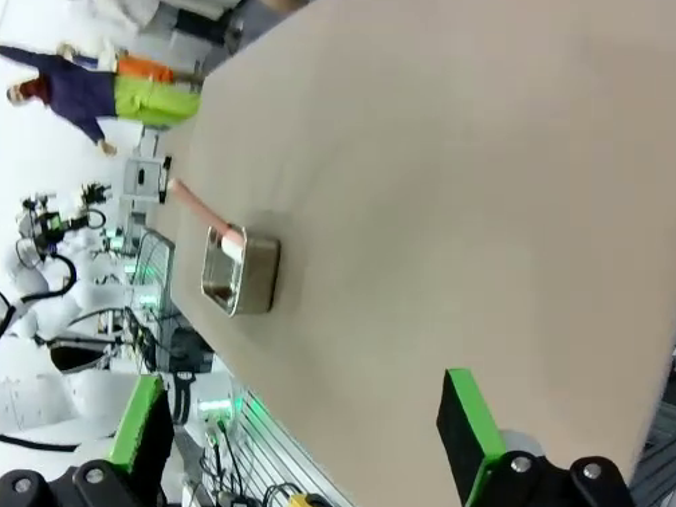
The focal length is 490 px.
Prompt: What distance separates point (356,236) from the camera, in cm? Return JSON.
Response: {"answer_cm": 51.2}

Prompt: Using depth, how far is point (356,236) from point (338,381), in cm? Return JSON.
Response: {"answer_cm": 15.4}

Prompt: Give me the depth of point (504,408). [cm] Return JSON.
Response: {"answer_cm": 32.0}

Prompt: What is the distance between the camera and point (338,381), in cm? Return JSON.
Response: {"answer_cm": 50.5}

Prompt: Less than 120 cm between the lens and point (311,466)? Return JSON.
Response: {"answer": true}

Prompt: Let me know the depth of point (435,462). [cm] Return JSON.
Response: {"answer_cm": 36.9}

